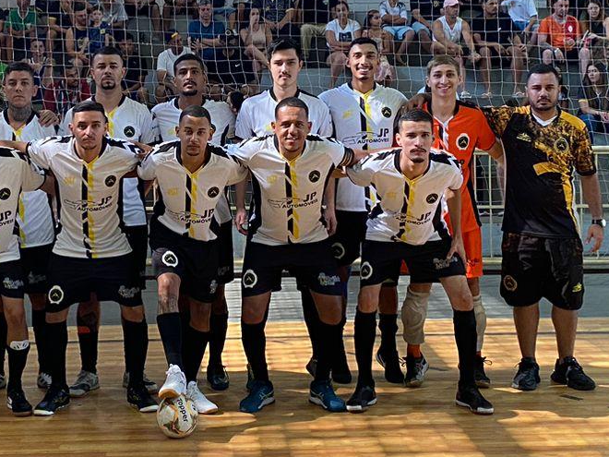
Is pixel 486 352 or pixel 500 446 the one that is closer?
pixel 500 446

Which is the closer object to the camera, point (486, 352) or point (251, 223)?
point (251, 223)

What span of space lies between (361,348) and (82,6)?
427 inches

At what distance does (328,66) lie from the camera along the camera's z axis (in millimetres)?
15174

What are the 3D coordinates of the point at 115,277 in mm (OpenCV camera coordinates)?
(-1107, 285, 6227)

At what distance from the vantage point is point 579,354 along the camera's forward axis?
7.73 metres

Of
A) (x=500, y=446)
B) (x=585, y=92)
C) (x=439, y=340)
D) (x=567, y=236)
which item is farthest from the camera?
(x=585, y=92)

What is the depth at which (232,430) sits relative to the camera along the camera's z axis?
5906mm

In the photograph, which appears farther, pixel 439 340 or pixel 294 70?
pixel 439 340

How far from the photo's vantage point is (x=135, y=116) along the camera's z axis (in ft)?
23.0

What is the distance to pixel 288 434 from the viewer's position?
5839mm

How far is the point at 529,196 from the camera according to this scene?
21.9 feet

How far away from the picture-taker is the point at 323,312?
6.41 metres

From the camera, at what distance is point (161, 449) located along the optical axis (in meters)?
5.56

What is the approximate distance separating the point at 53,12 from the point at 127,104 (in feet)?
31.2

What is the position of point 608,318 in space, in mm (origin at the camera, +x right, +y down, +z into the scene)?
(2415, 699, 8898)

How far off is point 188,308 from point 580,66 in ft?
35.1

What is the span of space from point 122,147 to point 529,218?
8.24 feet

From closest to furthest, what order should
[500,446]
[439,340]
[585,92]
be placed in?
[500,446], [439,340], [585,92]

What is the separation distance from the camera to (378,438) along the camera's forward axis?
5757mm

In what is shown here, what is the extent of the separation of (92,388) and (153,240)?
1.07 meters

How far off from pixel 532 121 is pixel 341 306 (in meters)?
1.66

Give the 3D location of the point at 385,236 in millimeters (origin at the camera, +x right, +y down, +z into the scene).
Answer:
(474, 43, 6466)
